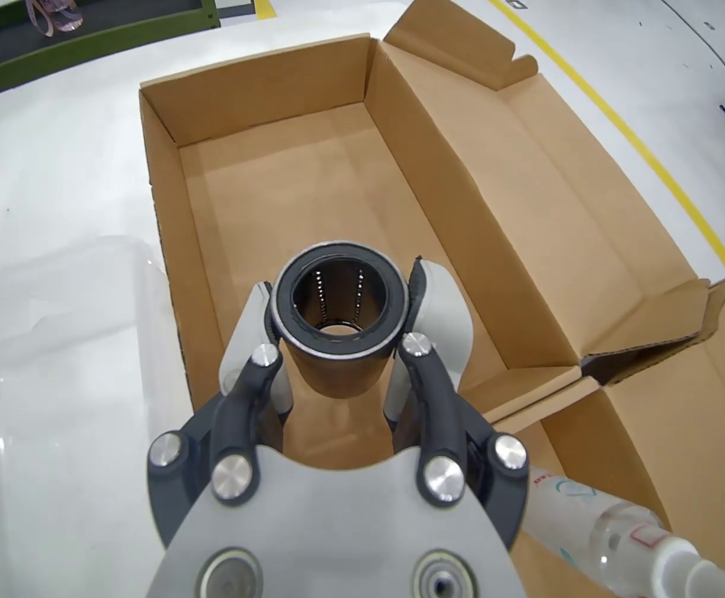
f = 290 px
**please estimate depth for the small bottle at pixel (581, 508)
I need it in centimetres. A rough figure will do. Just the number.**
14

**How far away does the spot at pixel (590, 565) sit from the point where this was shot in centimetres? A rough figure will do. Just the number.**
12

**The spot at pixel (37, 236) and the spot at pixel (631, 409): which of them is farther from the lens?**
spot at pixel (37, 236)

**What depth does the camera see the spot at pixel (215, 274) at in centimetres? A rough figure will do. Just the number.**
23

